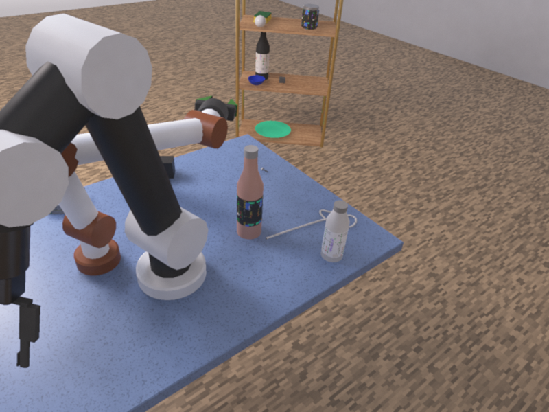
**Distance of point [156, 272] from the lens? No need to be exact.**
0.88 m

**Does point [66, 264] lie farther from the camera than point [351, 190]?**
No

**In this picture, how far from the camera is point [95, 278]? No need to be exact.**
0.92 m

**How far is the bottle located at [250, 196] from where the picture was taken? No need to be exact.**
0.97 m

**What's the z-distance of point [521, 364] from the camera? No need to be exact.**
1.51 m

